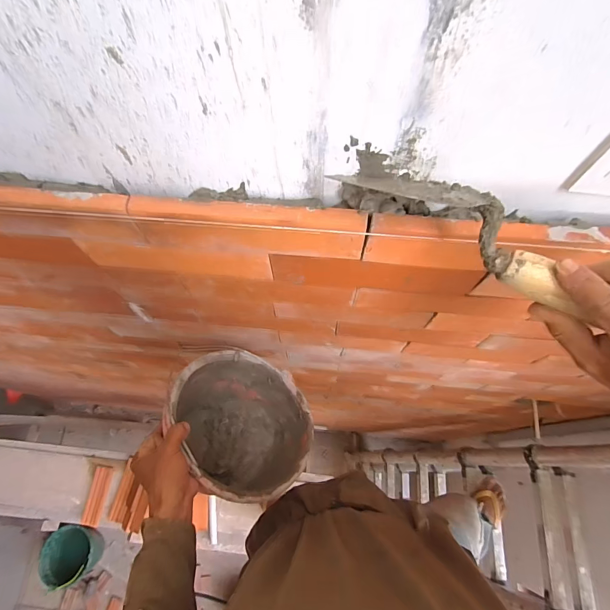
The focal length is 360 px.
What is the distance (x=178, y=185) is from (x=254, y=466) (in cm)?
47.9

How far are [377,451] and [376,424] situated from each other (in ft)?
1.55

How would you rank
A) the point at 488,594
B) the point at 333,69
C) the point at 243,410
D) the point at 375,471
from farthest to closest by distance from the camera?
the point at 375,471 > the point at 243,410 > the point at 488,594 > the point at 333,69

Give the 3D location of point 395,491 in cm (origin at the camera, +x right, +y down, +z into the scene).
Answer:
(44.5, 93.7, 173.8)

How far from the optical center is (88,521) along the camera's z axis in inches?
49.27

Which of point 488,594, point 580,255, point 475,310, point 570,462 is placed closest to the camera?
point 488,594

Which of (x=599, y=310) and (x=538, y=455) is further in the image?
(x=538, y=455)

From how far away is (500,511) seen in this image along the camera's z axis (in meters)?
1.15

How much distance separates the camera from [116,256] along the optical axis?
44.1cm

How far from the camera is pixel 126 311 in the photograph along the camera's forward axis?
62.0cm

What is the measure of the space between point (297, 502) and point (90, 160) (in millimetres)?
530

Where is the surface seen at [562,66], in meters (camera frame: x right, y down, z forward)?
(0.158, -0.145, 0.241)

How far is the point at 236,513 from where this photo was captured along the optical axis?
129.6 cm

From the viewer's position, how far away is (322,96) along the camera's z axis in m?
0.27

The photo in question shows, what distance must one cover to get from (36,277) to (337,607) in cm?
56.8

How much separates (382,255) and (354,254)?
2.8 centimetres

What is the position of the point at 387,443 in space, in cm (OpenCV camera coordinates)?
(48.8, 83.7, 210.2)

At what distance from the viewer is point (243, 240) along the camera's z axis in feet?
1.24

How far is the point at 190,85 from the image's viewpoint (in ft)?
0.90

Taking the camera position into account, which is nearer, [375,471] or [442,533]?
[442,533]

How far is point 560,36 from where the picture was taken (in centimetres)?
22.6

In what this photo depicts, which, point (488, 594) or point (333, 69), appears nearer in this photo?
point (333, 69)

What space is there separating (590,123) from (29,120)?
0.44m
